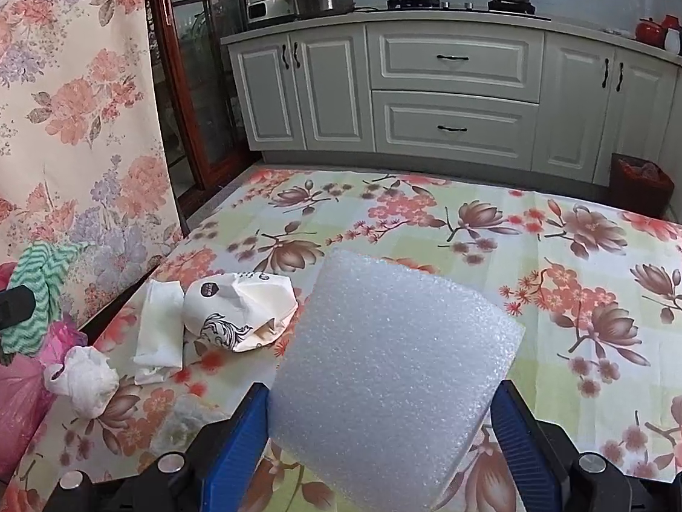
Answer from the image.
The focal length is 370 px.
Which side of the photo is the patterned cloth located at x=675, y=348 on, left or right?
[A] left
[B] right
B
Would the patterned cloth located at x=675, y=348 be cut away before the middle if you cropped the photo bit by bit from its right side?
[A] no
[B] yes
B
